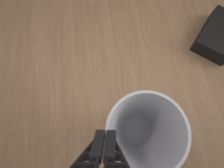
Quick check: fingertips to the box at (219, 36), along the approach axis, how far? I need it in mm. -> about 161 millimeters
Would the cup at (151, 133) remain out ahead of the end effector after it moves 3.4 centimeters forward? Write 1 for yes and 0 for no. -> 1
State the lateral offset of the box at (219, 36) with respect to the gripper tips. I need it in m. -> 0.201 meters to the right
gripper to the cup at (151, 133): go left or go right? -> right
